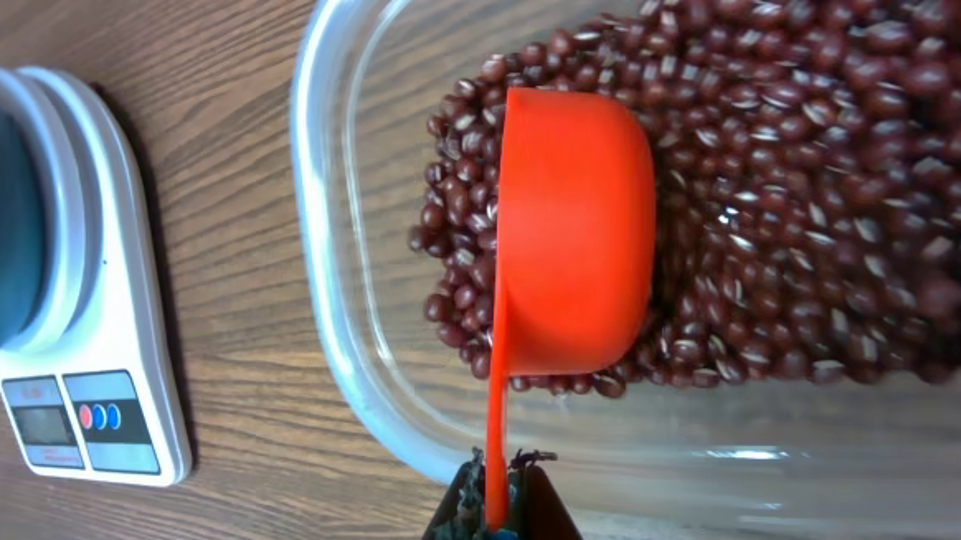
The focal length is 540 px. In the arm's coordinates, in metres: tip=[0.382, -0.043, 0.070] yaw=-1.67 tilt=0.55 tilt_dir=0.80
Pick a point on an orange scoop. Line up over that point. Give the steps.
Orange scoop: at (577, 182)
Where the gripper would land: (627, 386)
Error right in the picture ~ 0.007 m, ignoring height (the point only appears left of the landing spot because of the viewpoint)
Error up in the picture ~ 0.055 m
Picture right, in the arm's axes = (cos(yaw), sin(yaw)) = (cos(-1.67), sin(-1.67)) = (-0.099, -0.995)
Picture up, in the arm's axes = (-sin(yaw), cos(yaw)) = (0.995, -0.099)
Move = error right * picture right + error up * picture up = 0.007 * (-0.099, -0.995) + 0.055 * (0.995, -0.099) = (0.054, -0.012) m
New position = tip + move = (0.382, -0.043) + (0.054, -0.012) = (0.436, -0.055) m
Length of the move = sqrt(0.054**2 + (-0.012)**2) = 0.055 m
Lined up already (within 0.02 m)? 0.055 >= 0.02, so no
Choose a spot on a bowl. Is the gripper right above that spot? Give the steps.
Bowl: at (907, 454)
Where the gripper would land: (627, 386)
Error right in the picture ~ 0.072 m
Error up in the picture ~ -0.009 m
Picture right, in the arm's axes = (cos(yaw), sin(yaw)) = (cos(-1.67), sin(-1.67)) = (-0.099, -0.995)
Picture up, in the arm's axes = (-sin(yaw), cos(yaw)) = (0.995, -0.099)
Move = error right * picture right + error up * picture up = 0.072 * (-0.099, -0.995) + (-0.009) * (0.995, -0.099) = (-0.016, -0.071) m
New position = tip + move = (0.382, -0.043) + (-0.016, -0.071) = (0.366, -0.114) m
Length of the move = sqrt((-0.016)**2 + (-0.071)**2) = 0.073 m
Lined up (within 0.02 m)? 0.073 >= 0.02, so no
